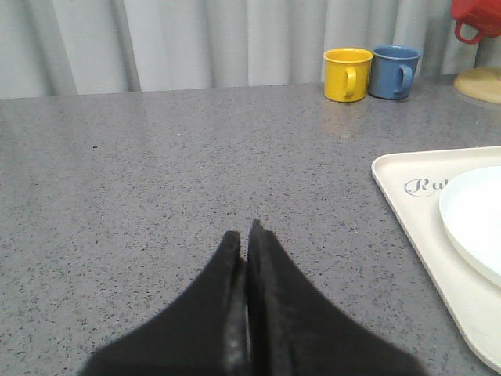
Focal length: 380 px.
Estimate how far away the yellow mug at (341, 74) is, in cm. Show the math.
Real span ≈ 6.8 cm
Opposite edges: (325, 74), (369, 74)
Apparent span = 369 − 325 = 44 px
Depth = focal length × real span ÷ apparent span = 380 × 6.8 ÷ 44 = 58.7 cm
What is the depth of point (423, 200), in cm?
39.3
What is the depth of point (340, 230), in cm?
36.2
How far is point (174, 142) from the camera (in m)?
0.53
